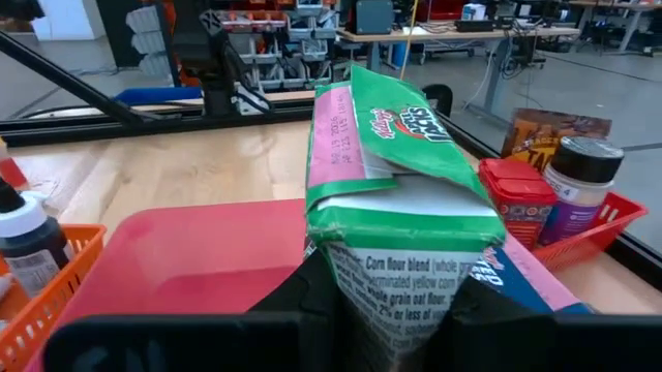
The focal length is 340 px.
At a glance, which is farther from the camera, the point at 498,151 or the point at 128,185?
the point at 498,151

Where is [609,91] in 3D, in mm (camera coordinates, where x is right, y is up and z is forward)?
(3104, 1080, 3713)

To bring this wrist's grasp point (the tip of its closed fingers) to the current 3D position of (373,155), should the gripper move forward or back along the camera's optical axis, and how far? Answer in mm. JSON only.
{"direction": "back", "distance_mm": 30}

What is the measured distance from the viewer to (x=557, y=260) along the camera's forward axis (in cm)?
27.4

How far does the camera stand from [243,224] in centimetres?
28.1

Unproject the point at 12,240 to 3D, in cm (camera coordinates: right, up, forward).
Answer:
(-20.6, -3.4, 21.3)

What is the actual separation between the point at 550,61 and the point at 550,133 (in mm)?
5741

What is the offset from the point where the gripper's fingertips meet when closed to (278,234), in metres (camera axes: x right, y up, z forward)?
(-0.058, -0.022, 0.182)

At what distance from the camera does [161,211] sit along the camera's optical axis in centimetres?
26.6

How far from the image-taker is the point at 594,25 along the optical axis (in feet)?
16.21

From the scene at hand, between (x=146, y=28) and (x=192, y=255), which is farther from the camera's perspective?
(x=146, y=28)

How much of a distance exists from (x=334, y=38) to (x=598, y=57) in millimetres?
5053

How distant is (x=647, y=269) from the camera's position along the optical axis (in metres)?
0.29

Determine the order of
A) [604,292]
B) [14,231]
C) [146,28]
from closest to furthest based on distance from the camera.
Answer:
1. [14,231]
2. [604,292]
3. [146,28]

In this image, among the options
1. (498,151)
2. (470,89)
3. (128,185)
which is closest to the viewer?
(128,185)

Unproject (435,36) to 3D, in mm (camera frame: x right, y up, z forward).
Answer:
(664, 978, 2152)

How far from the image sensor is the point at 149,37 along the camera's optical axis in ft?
7.81

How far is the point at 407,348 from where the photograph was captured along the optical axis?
0.213 ft

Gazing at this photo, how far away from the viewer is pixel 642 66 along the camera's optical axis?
467.2cm

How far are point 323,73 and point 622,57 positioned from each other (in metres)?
5.53

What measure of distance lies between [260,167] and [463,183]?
16.52 inches

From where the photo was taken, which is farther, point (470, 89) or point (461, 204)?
point (470, 89)

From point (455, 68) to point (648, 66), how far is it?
2848 millimetres

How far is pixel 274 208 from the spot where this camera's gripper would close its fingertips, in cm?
17.9

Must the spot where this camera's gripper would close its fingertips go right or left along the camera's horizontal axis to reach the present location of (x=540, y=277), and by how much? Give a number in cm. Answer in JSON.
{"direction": "right", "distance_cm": 7.4}

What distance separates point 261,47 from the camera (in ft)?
6.81

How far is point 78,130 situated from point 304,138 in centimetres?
36.4
